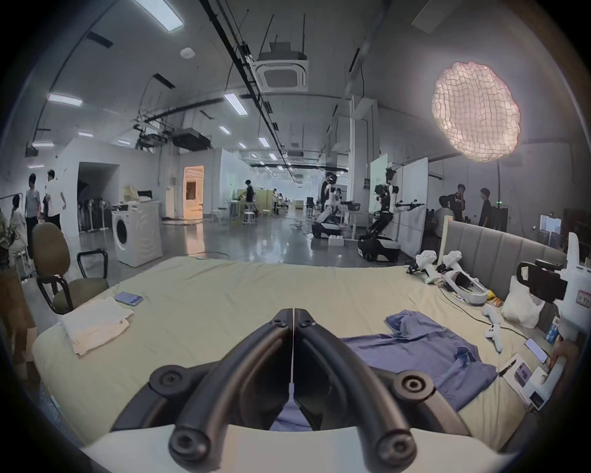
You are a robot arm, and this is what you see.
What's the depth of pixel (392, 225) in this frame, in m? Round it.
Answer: Roughly 3.52m.
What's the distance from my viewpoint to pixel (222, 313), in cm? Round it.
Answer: Estimated at 52cm.
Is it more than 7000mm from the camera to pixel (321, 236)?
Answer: No.
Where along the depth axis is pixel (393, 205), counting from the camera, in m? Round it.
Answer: That's 2.38m.
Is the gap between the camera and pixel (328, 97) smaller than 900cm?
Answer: Yes.
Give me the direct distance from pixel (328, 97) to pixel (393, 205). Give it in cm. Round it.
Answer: Close to 499cm.
